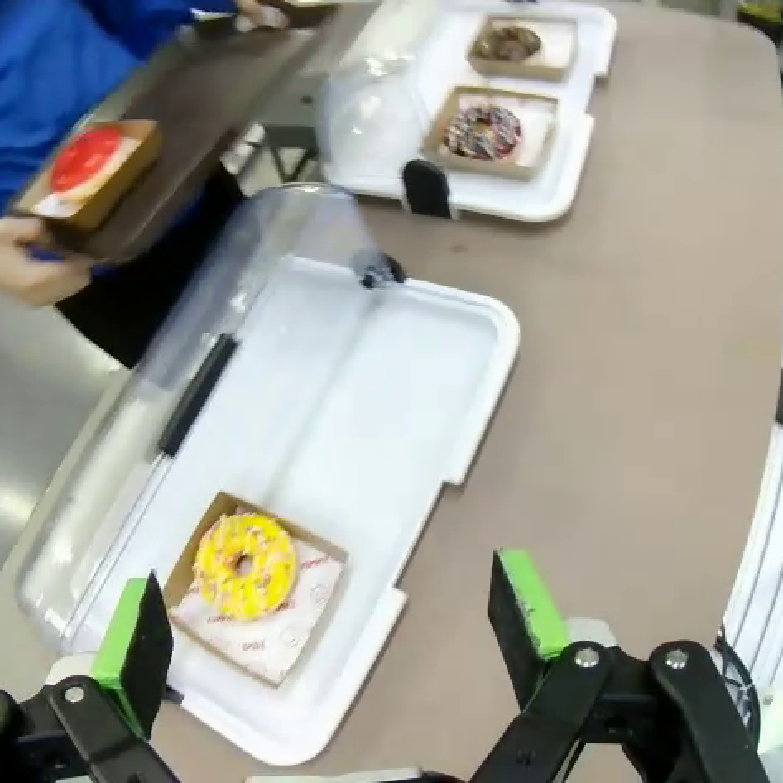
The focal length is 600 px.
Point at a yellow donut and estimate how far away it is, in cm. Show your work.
Location: (247, 558)
Edge pixels: (244, 513), (244, 619)
Size in pixels = 619 - 513 = 106 px
True size ≈ 9.3 cm
Depth = focal length · true size / size in pixels = 600 · 9.3 / 106 = 52.6 cm
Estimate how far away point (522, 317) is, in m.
0.548
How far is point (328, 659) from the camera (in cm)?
46.3
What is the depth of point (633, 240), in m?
0.538
